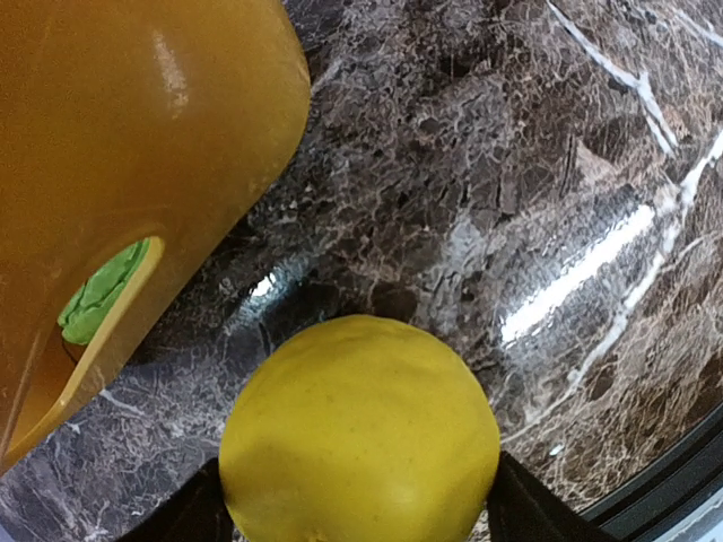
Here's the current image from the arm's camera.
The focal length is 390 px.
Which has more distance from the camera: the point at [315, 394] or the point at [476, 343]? point at [476, 343]
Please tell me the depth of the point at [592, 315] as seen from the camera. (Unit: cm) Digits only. 11.8
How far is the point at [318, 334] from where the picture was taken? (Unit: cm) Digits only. 9.7
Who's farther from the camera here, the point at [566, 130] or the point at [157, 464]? point at [157, 464]
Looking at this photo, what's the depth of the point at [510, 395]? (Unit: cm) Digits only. 12.7
